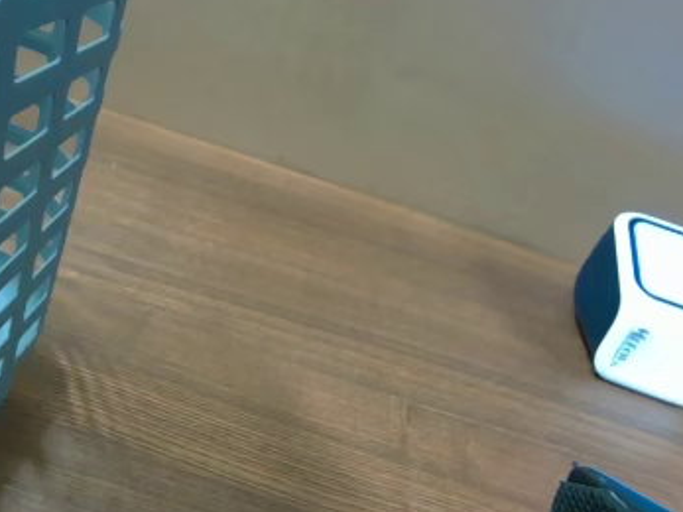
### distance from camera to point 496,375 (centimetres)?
~45.2 cm

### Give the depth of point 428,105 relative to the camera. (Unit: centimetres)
~58.6 cm

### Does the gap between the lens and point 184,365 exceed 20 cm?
yes

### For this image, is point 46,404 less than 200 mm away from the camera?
no

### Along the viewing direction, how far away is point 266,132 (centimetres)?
~60.2 cm

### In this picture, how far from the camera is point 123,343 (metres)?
~0.344 m

